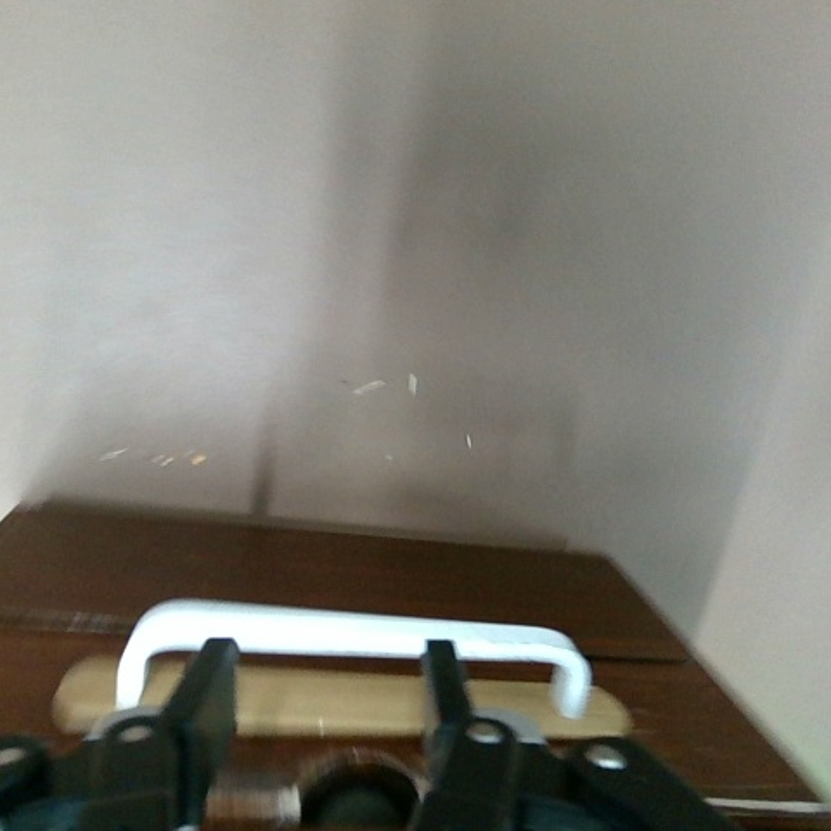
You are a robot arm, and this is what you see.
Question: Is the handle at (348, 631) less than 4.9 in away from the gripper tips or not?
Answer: yes

